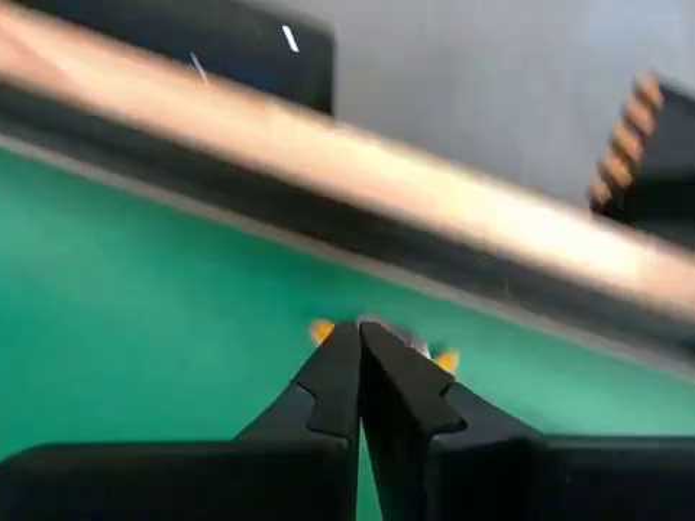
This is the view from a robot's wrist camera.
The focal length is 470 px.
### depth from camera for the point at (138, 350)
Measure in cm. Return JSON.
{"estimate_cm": 18.5}

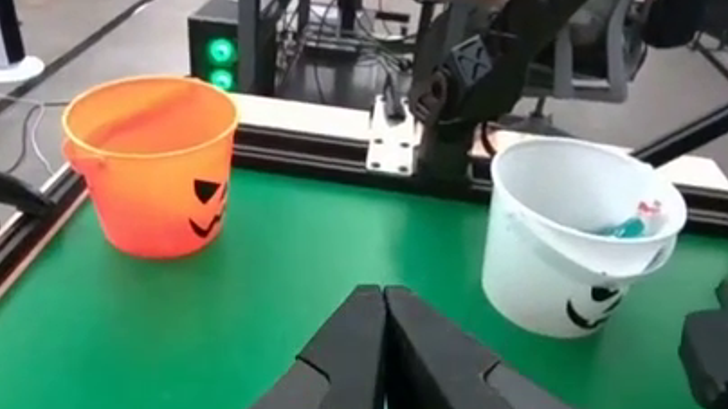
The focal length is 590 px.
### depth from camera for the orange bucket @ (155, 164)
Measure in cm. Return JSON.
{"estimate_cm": 43.4}

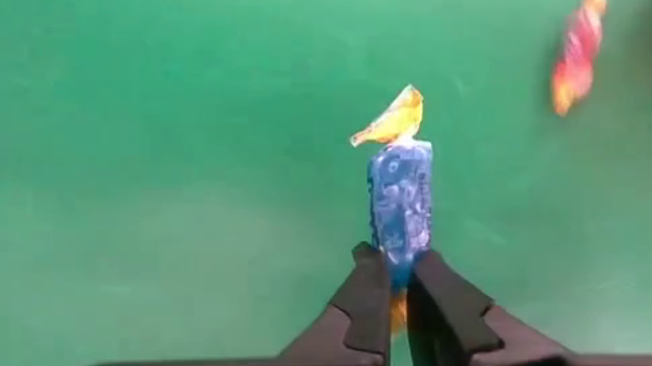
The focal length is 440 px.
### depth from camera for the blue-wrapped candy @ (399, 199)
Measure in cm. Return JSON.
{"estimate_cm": 9.8}

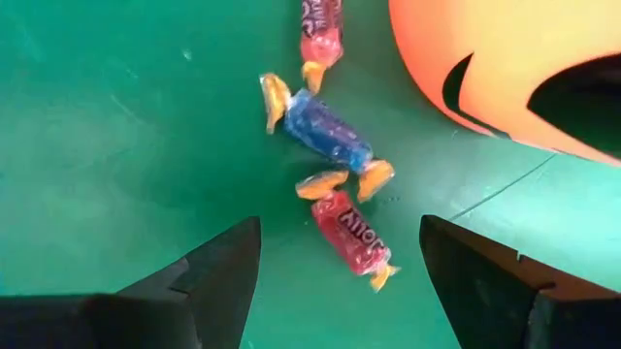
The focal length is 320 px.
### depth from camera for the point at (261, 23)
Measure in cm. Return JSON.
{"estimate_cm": 10.9}

